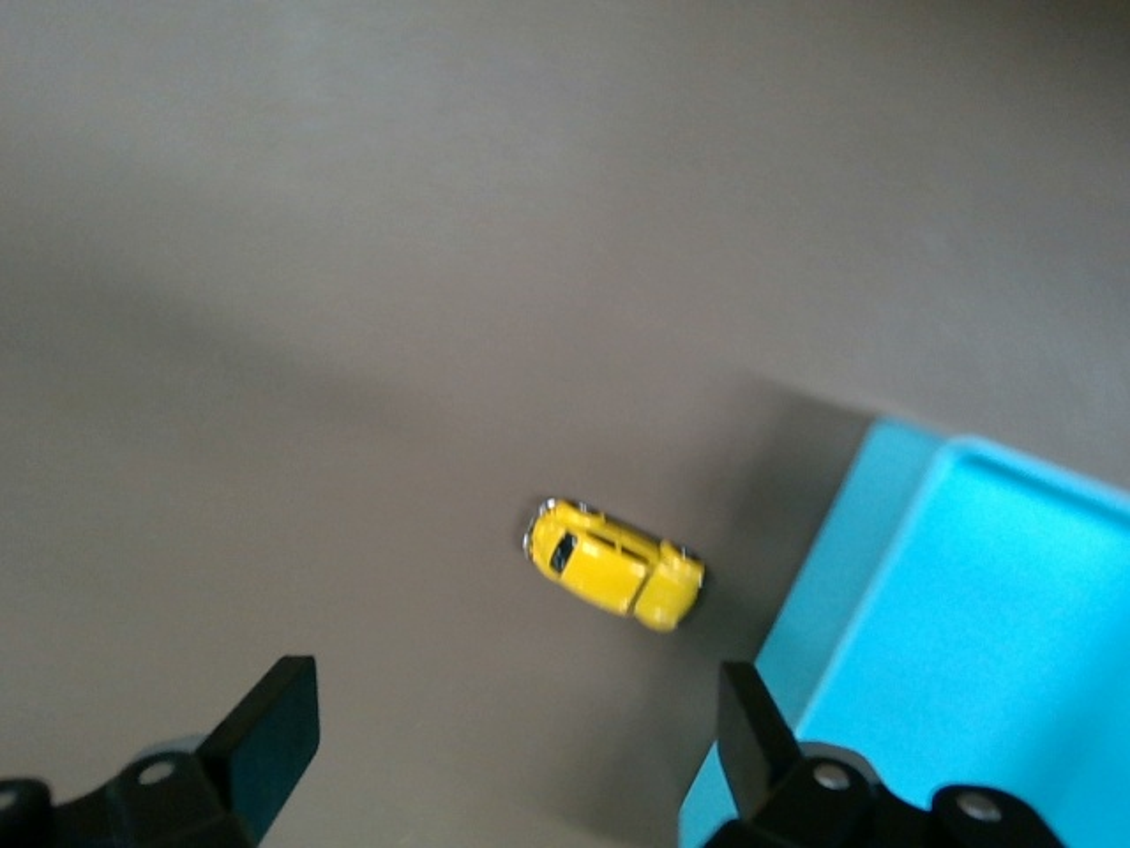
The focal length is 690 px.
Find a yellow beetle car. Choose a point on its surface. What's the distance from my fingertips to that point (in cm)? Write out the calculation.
Where the fingertips would meet: at (524, 675), depth ≈ 16.4 cm
Yellow beetle car: at (629, 573), depth ≈ 39.4 cm
Ahead = object depth - fingertip depth = 39.4 - 16.4 = 23.0 cm
Right of the fingertips ≈ 4.6 cm
Down from the fingertips ≈ 2.5 cm
Straight-line distance = √(ahead² + right² + down²) = √(23.0² + 4.6² + 2.5²) = 23.6 cm
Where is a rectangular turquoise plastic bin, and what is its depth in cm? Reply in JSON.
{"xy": [947, 643], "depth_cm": 41.6}
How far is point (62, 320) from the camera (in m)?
0.414
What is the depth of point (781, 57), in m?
0.358
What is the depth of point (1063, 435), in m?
0.387
